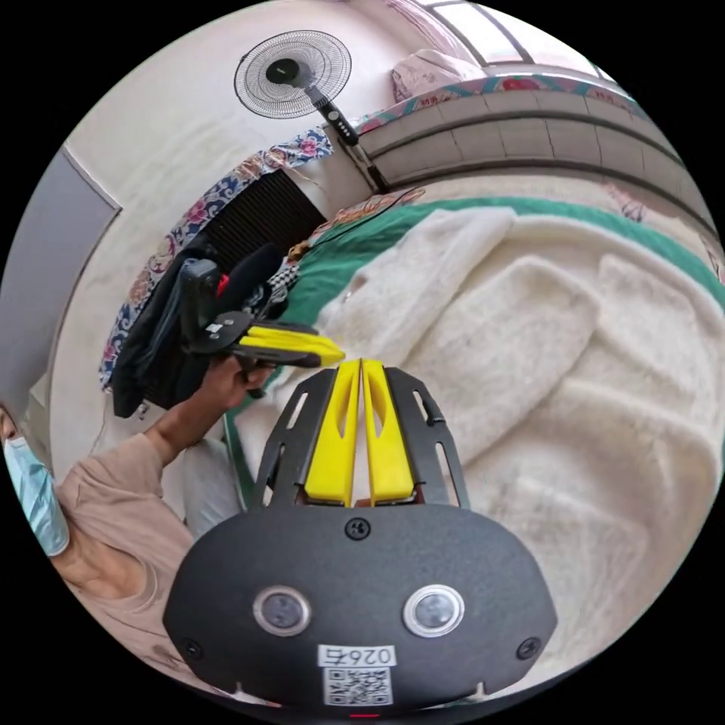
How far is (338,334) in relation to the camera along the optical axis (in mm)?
369

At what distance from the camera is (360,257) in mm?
616

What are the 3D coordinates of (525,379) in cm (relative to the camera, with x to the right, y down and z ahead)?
(16.7, 1.1, 17.7)

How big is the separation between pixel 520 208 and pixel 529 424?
1.549ft

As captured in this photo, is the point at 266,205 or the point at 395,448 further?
the point at 266,205

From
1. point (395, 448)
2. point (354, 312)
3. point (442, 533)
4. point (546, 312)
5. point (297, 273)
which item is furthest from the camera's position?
point (297, 273)

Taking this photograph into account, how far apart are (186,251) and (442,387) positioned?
2.356 ft

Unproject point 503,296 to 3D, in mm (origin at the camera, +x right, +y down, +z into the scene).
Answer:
(207, -104, 256)

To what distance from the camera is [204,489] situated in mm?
381

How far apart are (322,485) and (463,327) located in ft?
0.823

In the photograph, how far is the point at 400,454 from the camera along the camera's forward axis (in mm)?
70

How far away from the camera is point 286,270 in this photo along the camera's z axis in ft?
2.507

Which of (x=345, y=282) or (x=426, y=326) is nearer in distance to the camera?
(x=426, y=326)

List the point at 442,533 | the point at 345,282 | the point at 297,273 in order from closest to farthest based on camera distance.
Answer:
the point at 442,533
the point at 345,282
the point at 297,273

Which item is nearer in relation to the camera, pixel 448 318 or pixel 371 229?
pixel 448 318

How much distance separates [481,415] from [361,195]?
5.791 feet

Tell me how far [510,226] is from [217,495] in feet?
2.674

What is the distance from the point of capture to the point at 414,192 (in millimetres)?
682

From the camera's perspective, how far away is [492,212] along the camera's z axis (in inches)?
10.01

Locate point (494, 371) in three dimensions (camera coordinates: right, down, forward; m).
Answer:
(0.144, 0.003, 0.202)

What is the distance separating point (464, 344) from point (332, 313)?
0.997 feet

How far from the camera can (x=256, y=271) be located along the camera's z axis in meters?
0.606

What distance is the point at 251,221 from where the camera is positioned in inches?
37.64
